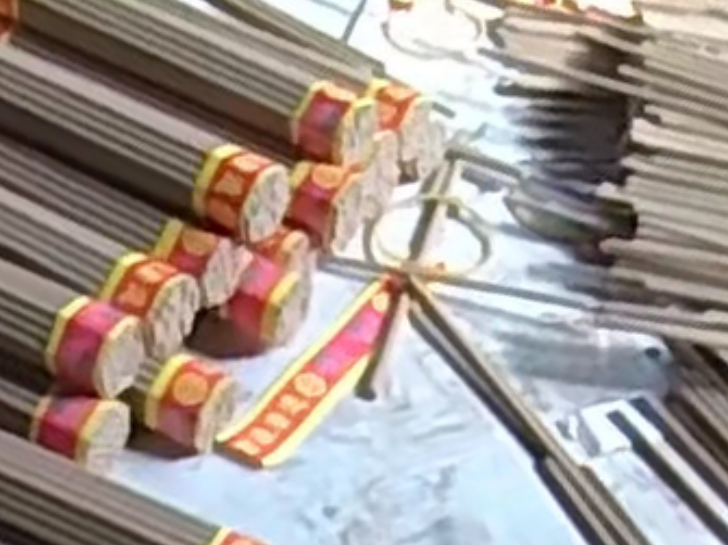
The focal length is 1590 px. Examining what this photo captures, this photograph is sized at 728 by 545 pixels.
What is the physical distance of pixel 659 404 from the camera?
538 mm

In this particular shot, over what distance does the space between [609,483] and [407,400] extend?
71 millimetres

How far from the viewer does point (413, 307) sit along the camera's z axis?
1.844ft

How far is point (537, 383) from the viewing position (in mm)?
542

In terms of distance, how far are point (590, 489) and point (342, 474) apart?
0.078 meters

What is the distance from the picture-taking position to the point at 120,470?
19.39 inches

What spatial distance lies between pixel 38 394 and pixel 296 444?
0.085m

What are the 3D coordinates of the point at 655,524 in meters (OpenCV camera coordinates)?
(0.090, 0.078, 0.500)

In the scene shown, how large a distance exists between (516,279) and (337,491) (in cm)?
12.4

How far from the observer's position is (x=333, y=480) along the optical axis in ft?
1.650

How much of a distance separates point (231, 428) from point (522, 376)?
10.2cm

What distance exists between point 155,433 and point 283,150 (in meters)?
0.115

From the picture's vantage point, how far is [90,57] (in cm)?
58.7

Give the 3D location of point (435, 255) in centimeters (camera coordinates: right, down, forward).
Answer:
(2.6, -0.6, 58.8)

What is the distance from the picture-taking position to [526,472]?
513 mm

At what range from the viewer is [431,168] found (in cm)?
61.8

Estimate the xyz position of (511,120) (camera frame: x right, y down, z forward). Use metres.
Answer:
(0.060, -0.062, 0.652)

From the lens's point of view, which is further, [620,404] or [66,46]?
[66,46]

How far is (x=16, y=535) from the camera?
18.44 inches
